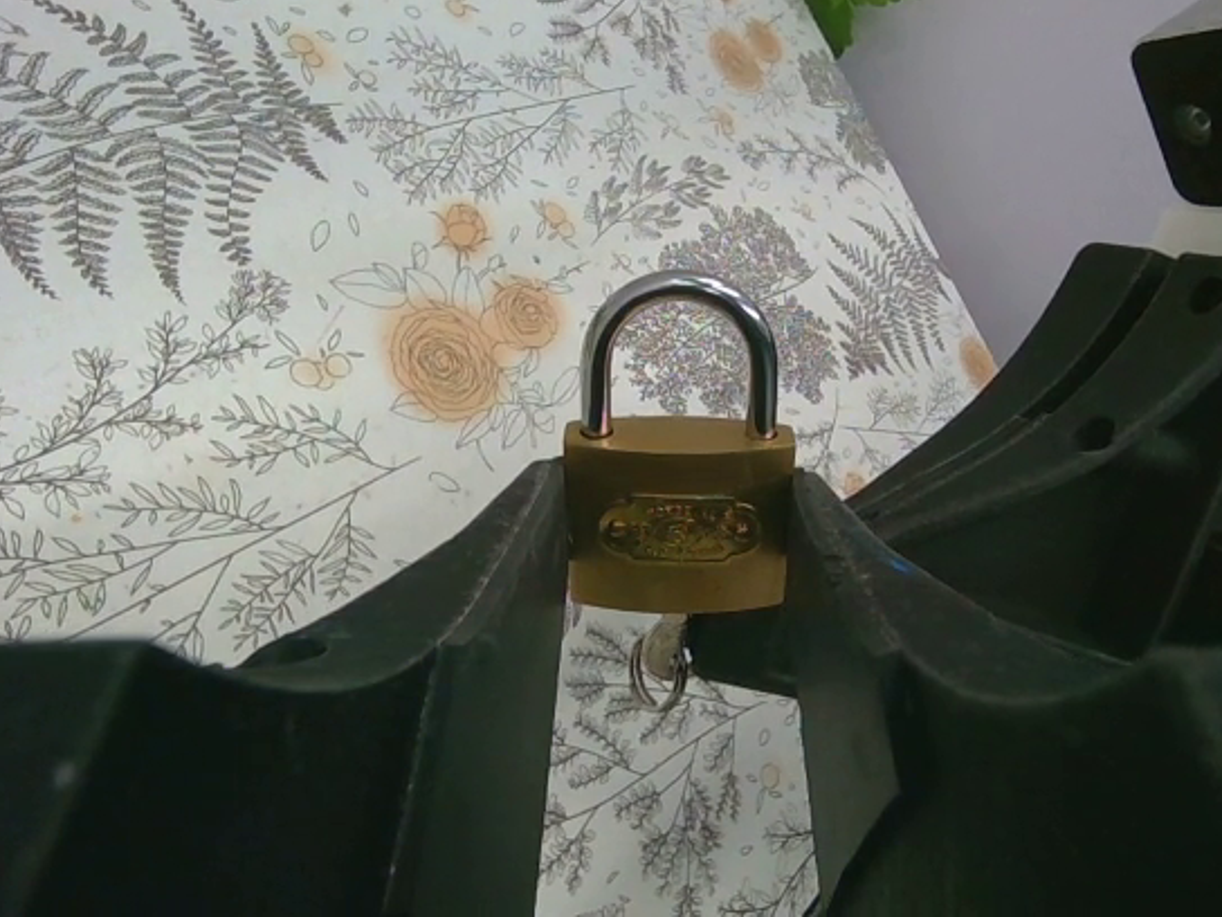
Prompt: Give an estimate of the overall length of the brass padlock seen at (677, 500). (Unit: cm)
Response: approx. 5.1cm

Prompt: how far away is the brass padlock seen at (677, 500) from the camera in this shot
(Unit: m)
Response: approx. 0.134m

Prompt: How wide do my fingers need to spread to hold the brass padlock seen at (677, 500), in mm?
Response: approx. 36mm

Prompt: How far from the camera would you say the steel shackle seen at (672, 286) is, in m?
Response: approx. 0.130m

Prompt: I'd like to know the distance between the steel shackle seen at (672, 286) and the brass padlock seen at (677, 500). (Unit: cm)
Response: approx. 3.2cm

